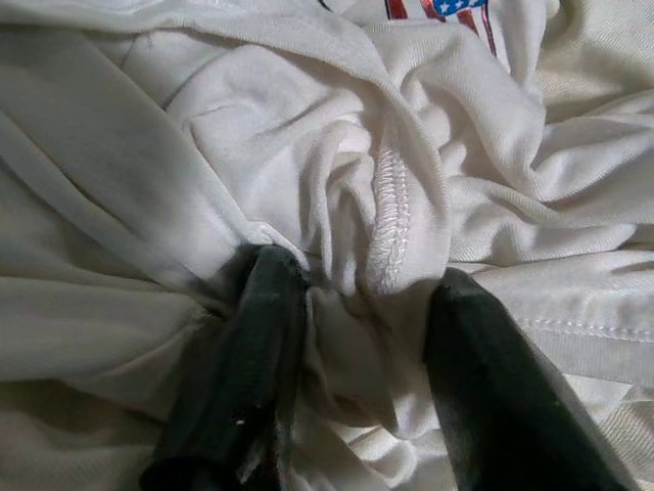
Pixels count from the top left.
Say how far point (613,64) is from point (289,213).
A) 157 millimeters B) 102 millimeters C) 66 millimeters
B
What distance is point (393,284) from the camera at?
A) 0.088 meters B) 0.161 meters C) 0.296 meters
A
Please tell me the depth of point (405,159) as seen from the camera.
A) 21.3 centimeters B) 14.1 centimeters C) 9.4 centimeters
C
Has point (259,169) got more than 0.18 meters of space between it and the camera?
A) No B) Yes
A
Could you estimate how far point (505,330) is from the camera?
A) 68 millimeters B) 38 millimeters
A
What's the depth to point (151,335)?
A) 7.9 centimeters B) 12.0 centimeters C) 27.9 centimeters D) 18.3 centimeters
A
